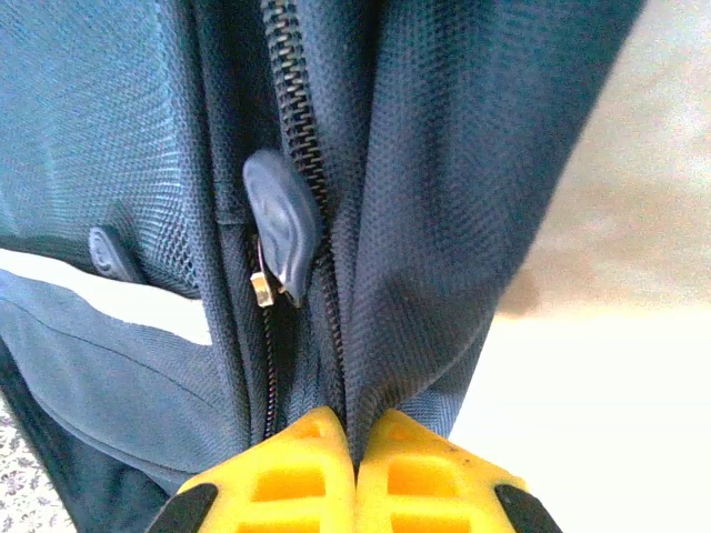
Please report the distance between the lens and the surface at (288,436). I need it in inches. A rough figure will do. Just the number.
Answer:
3
Please report the distance between the lens and the surface at (588,324). I need it in inches. A rough figure will do. Just the number.
Answer:
4
Please report the distance between the lens and the surface at (369,275). I need it in inches. A rough figure will do. Just the number.
Answer:
3
Please report the distance between the lens and the surface at (568,188). I need it in inches. A rough figure will do. Just the number.
Answer:
4
Please report the distance between the lens and the surface at (482,191). I need it in inches. A rough figure will do. Just the number.
Answer:
3
Please report the distance between the lens and the surface at (650,114). I need it in inches. A rough figure will do. Just the number.
Answer:
3
Measure the surface at (288,436) to the surface at (482,191), straight line. I need it in inches. A rough figure will do. Just the number.
Answer:
2
